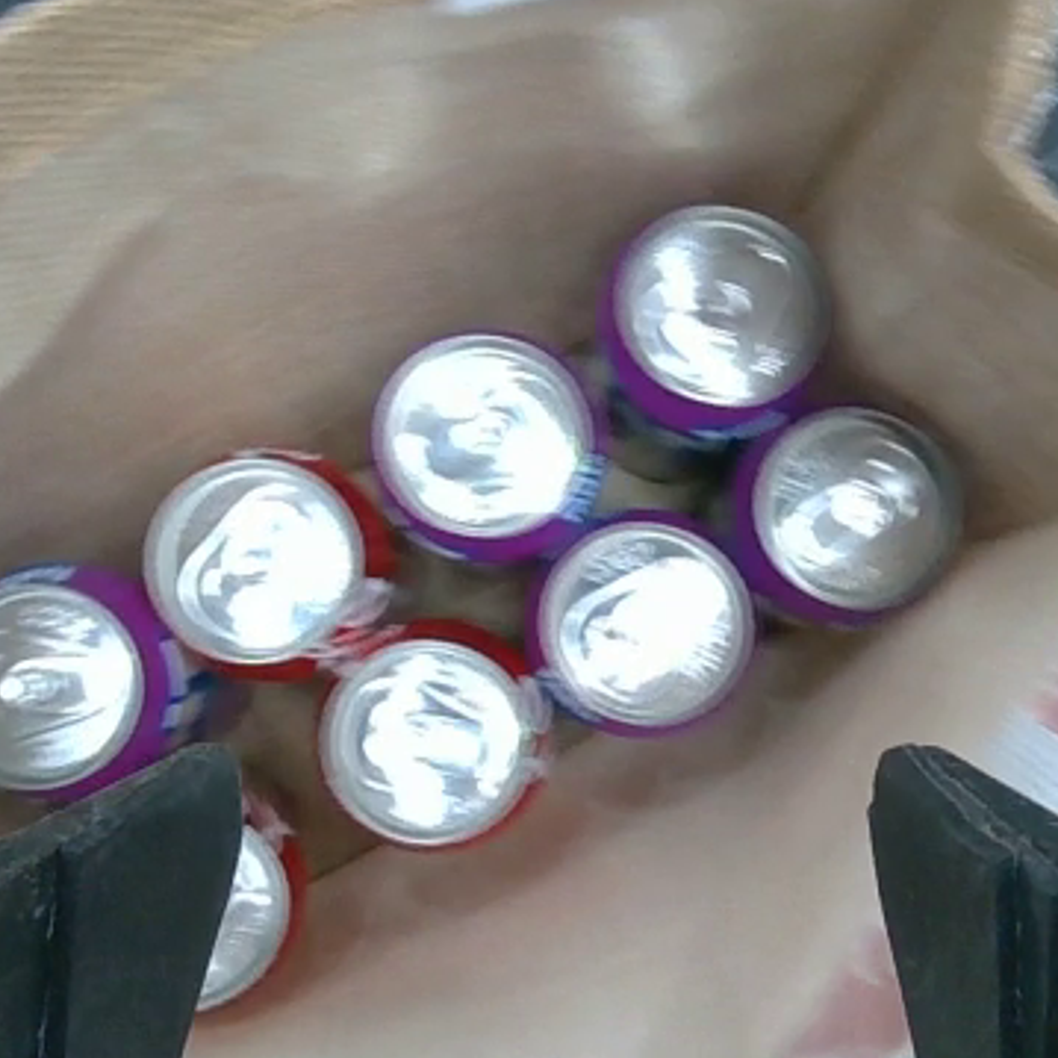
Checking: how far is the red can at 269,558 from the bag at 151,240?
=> 9.4 cm
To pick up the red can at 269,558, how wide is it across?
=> 6.4 cm
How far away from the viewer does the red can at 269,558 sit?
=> 30.6 cm
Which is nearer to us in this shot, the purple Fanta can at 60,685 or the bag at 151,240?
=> the bag
